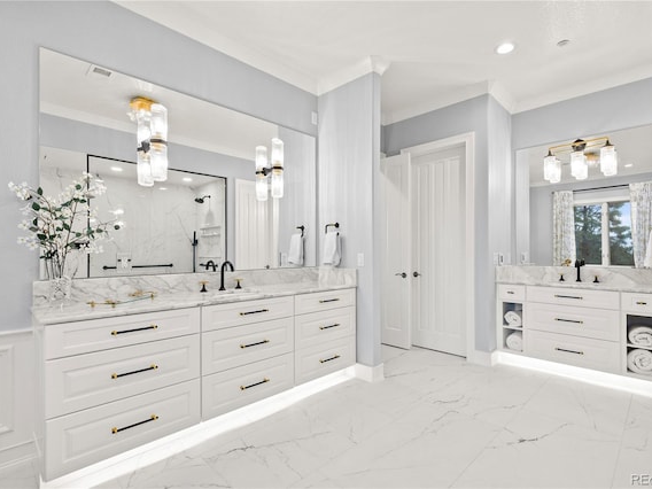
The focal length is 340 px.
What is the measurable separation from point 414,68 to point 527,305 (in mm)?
2607

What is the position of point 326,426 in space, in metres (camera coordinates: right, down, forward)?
(0.01, 1.22, 2.27)

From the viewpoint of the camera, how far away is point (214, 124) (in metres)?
2.77

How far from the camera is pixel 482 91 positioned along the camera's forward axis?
3495 mm

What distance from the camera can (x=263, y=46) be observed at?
9.57 ft

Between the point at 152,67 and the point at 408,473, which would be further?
the point at 152,67

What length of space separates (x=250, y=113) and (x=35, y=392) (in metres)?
2.43

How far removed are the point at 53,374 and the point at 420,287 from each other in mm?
3497

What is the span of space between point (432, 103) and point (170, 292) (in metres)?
3.37

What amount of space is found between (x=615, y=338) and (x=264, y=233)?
3.21 meters

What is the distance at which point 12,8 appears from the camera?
6.25 feet

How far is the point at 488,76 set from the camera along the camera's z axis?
3352mm

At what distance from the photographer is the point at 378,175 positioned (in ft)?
10.2

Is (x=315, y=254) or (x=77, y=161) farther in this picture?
(x=315, y=254)

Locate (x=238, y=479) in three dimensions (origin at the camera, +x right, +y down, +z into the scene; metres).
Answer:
(-0.45, 1.20, 1.76)

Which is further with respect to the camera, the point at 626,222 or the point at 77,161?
the point at 626,222

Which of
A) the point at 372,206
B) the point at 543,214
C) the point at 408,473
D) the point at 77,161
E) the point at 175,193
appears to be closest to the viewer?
the point at 408,473

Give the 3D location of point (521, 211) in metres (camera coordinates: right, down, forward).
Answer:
(2.23, -0.37, 3.78)

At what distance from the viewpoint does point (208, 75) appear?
2722 millimetres

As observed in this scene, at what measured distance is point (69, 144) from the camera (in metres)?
2.14

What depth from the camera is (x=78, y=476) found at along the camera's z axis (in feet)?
5.71

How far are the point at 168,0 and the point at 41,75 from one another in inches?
38.4

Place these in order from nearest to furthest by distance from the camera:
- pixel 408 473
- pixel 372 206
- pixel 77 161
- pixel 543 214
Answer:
1. pixel 408 473
2. pixel 77 161
3. pixel 372 206
4. pixel 543 214
